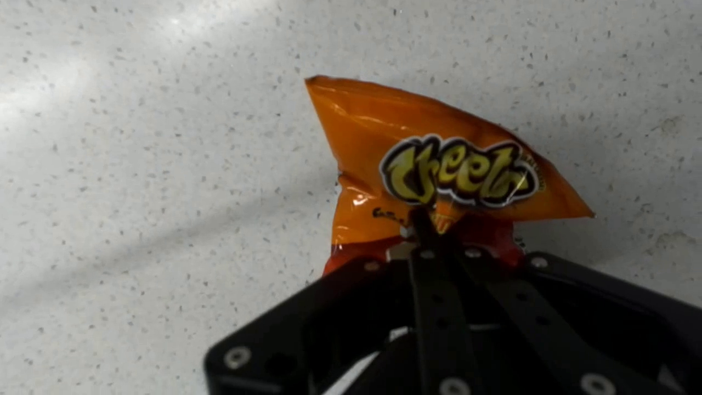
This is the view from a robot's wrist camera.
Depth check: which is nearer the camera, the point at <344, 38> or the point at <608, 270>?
the point at <344, 38>
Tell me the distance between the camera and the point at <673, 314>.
approx. 95 millimetres
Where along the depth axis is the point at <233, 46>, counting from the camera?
approx. 179 millimetres
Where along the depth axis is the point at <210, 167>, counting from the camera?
approx. 191 millimetres
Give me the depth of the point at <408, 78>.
approx. 186 millimetres
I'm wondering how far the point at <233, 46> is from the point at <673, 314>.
approx. 181 millimetres
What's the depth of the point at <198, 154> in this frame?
approx. 190 millimetres
